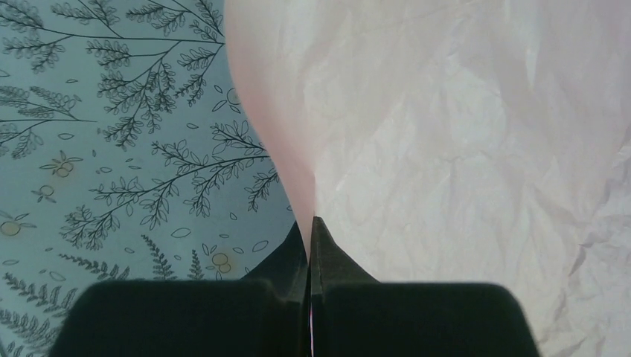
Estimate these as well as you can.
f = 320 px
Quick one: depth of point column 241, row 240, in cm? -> 18.7
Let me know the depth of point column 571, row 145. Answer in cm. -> 18.4
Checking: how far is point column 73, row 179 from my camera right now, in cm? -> 16.3
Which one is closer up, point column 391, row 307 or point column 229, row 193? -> point column 391, row 307
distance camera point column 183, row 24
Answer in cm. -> 15.6
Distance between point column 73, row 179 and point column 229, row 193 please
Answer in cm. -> 7.9
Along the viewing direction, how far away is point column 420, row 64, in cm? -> 17.1
